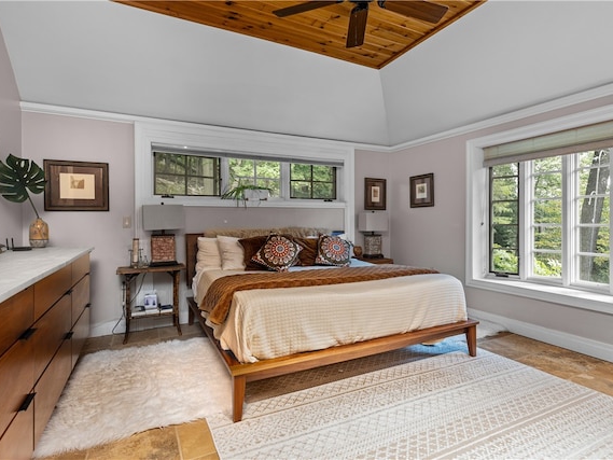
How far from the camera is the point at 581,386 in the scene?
236 cm

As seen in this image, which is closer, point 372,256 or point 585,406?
point 585,406

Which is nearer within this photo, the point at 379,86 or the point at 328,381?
the point at 328,381

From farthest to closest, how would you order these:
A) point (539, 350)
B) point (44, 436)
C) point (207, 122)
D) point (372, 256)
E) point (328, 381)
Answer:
point (372, 256) > point (207, 122) > point (539, 350) > point (328, 381) > point (44, 436)

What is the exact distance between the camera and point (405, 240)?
5.01 meters

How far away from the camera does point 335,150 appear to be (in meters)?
4.84

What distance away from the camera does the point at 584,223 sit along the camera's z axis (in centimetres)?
319

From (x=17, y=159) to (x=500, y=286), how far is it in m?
4.62

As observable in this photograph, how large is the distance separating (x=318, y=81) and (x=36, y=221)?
3.08 m

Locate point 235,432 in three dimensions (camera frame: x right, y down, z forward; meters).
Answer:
(-0.40, 1.14, 1.95)

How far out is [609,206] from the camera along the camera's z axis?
2.98m

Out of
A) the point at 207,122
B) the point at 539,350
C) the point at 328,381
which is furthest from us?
the point at 207,122

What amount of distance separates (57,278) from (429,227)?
405 centimetres

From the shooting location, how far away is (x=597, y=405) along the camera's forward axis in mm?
2108

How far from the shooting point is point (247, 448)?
5.92 feet

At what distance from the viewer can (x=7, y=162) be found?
2.77 metres

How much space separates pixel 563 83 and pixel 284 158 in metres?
3.05

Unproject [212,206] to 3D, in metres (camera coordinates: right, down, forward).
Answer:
(-1.11, -0.28, 4.17)

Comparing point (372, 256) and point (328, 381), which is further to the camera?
point (372, 256)

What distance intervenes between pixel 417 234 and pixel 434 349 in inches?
80.6

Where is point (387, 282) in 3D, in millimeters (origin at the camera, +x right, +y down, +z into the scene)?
(642, 417, 2701)

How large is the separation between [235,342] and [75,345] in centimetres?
134

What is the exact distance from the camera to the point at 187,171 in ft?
13.6
